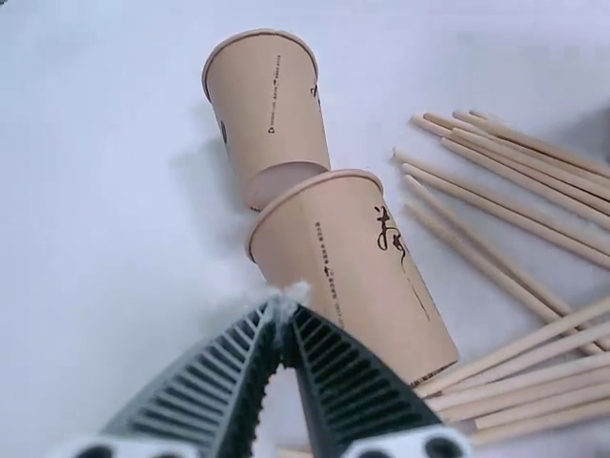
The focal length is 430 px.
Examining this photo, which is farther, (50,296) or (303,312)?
(50,296)

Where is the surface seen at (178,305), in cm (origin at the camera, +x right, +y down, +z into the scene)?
(-7.0, 4.3, 23.9)

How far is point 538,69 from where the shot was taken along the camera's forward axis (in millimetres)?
286

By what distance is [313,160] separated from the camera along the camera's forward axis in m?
0.221

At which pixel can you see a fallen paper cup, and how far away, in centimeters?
(357, 271), 16.3 centimeters

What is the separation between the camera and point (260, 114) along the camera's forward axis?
0.225 m

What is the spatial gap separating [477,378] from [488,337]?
0.022 meters

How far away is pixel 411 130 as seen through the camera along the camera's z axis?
278mm

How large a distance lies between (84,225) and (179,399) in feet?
0.755

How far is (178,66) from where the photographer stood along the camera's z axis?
0.361 m

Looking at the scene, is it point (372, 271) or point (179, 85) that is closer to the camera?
point (372, 271)

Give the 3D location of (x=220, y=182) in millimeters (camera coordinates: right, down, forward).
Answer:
(-56, -30, 282)

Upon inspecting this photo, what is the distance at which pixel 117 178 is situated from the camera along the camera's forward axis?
11.86 inches

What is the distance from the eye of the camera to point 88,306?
24.9 centimetres

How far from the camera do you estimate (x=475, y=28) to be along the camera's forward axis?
1.045 ft

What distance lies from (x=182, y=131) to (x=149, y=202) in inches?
2.54

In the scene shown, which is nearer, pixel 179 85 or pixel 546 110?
pixel 546 110

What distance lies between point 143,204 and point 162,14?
0.227 m
